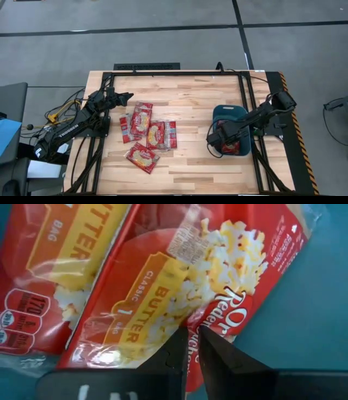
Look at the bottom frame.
The popcorn bag at <217, 269>, relative to the gripper: left side or right side? -> right
What depth would a depth sensor at the camera report for the popcorn bag at <217, 269> (centimeters)? -> 9.2 cm
In its own camera frame, must the tool tip rise or drop to point straight at the popcorn bag at <217, 269>? -> up
